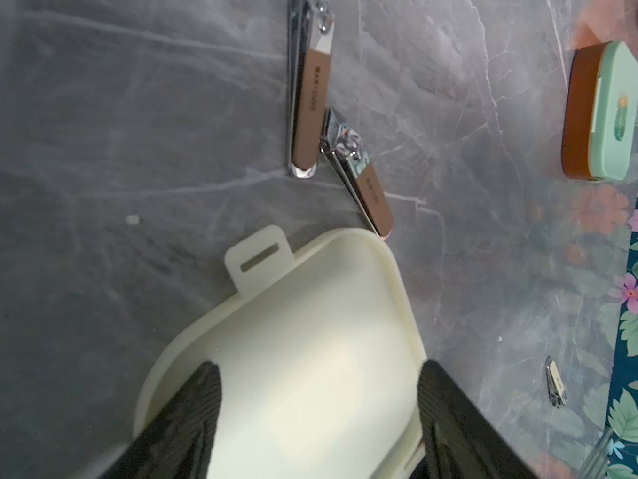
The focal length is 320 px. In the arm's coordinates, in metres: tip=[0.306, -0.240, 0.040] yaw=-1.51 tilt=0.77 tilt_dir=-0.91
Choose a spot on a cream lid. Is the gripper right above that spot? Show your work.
Cream lid: at (303, 329)
Spot straight below the gripper: (280, 341)
Error right in the picture ~ 0.010 m
Error up in the picture ~ 0.001 m
Picture right, in the arm's axes = (cos(yaw), sin(yaw)) = (cos(-1.51), sin(-1.51)) = (0.061, -0.998)
Picture up, in the arm's axes = (-sin(yaw), cos(yaw)) = (0.998, 0.061)
Move = error right * picture right + error up * picture up = 0.010 * (0.061, -0.998) + 0.001 * (0.998, 0.061) = (0.002, -0.010) m
Goal = tip + move = (0.306, -0.240) + (0.002, -0.010) = (0.308, -0.250) m
Length of the move = sqrt(0.002**2 + (-0.010)**2) = 0.010 m
Lined up (within 0.02 m)? 0.010 < 0.02, so yes
